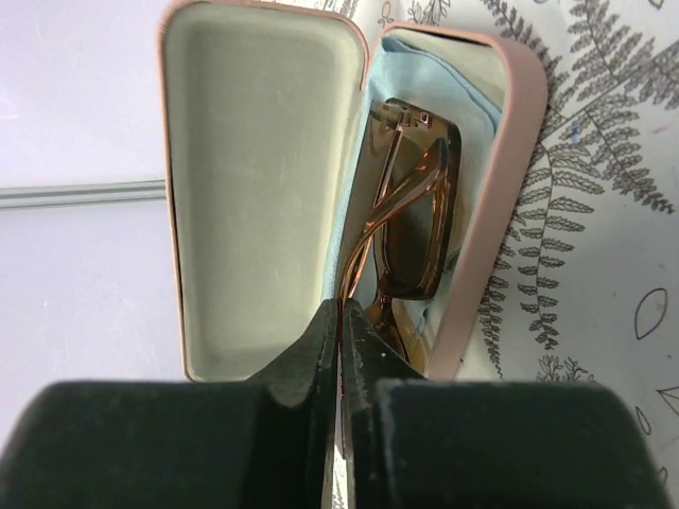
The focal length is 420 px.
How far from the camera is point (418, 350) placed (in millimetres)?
143

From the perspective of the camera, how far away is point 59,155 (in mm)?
665

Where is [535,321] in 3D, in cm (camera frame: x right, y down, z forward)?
(5.2, 1.7, 11.3)

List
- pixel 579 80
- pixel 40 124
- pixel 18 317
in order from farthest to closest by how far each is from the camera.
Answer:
pixel 18 317
pixel 40 124
pixel 579 80

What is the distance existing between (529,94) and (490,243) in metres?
0.040

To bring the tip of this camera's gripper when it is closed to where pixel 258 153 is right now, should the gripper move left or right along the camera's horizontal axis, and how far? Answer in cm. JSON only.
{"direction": "left", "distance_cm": 3.0}

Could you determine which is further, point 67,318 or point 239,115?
point 67,318

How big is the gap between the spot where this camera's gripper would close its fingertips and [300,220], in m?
0.049

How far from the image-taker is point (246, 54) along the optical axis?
0.441ft

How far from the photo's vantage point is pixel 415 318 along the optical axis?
144 mm

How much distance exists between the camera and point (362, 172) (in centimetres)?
13.8

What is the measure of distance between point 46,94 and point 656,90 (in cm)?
66.7

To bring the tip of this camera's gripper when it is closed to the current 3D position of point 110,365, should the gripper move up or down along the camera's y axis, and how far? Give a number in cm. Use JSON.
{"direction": "down", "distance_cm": 16.8}

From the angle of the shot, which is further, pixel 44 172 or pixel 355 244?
pixel 44 172

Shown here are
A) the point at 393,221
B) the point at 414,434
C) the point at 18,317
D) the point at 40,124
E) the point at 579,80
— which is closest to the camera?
the point at 414,434

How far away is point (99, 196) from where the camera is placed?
782 millimetres

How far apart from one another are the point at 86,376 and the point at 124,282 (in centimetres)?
17.5

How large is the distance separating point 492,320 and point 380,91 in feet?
0.271

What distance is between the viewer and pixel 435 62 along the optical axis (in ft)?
0.389

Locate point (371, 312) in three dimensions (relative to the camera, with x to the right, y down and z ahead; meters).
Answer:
(0.010, 0.019, 0.151)

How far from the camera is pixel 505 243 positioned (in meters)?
0.119

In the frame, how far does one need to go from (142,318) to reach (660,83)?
0.825 meters

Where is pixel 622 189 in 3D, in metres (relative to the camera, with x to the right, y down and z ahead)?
(0.060, -0.015, 0.088)

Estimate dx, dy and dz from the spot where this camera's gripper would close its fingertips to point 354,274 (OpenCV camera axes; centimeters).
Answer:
(0.6, -1.4, -0.4)

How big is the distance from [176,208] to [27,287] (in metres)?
0.747

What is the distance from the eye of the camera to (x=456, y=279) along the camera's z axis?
0.391 feet

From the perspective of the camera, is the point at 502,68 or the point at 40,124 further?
the point at 40,124
